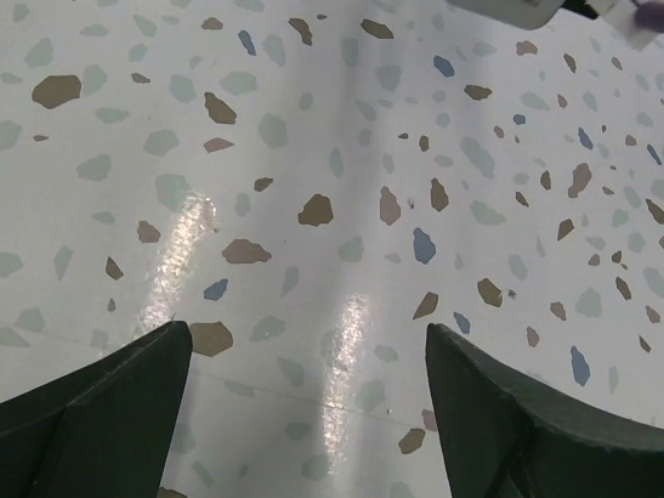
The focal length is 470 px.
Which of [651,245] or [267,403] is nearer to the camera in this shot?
[267,403]

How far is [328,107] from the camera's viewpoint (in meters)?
0.252

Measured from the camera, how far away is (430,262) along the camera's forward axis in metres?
0.237

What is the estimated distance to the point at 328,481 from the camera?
18.8 centimetres

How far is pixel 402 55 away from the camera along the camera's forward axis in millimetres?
281

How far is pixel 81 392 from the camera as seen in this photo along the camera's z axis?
8.8cm

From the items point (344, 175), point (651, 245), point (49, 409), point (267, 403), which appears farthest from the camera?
point (651, 245)

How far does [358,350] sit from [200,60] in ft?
0.534

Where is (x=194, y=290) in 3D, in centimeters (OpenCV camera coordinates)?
(-5.8, 1.8, 19.9)

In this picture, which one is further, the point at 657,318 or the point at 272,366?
the point at 657,318

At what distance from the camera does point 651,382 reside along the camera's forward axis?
0.253 metres

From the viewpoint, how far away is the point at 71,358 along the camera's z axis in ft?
0.578

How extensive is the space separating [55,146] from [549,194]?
0.258m

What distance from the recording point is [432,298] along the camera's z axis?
9.09 inches

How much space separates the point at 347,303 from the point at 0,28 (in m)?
0.200

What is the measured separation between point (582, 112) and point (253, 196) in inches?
9.10

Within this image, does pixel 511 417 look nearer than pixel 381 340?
Yes

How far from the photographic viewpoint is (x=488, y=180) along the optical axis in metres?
0.267

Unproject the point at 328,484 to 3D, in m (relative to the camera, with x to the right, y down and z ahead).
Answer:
(-0.002, 0.094, 0.188)

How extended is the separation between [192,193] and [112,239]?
0.039 metres

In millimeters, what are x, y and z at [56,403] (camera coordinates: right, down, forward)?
(-49, 28, 83)

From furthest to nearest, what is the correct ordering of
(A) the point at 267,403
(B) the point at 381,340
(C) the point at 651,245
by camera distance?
1. (C) the point at 651,245
2. (B) the point at 381,340
3. (A) the point at 267,403

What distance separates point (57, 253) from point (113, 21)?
121 millimetres
